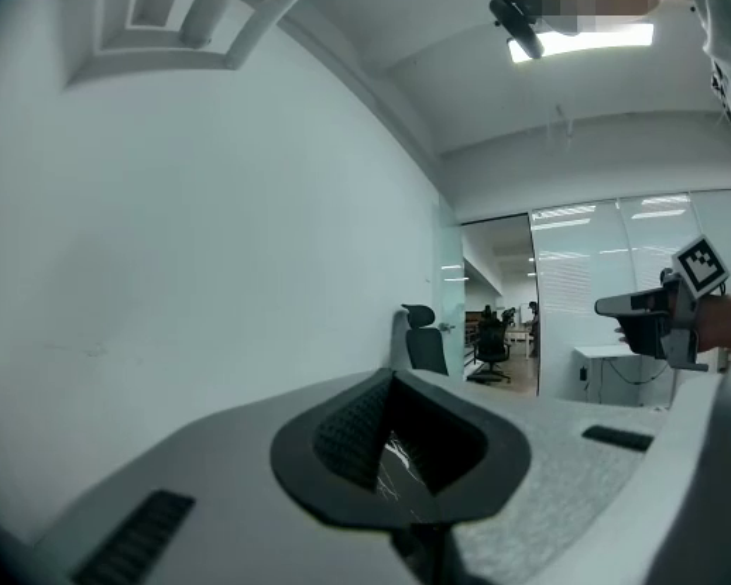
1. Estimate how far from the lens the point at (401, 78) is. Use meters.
Approximately 1.575 m.
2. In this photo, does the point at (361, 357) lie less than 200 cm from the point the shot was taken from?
Yes.
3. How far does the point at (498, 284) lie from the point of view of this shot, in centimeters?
Approximately 394.4 cm.
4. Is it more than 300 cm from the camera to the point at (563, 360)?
No.
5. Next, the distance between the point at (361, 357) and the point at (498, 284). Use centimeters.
Approximately 399.1 cm.
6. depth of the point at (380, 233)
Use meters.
Approximately 1.335 m.
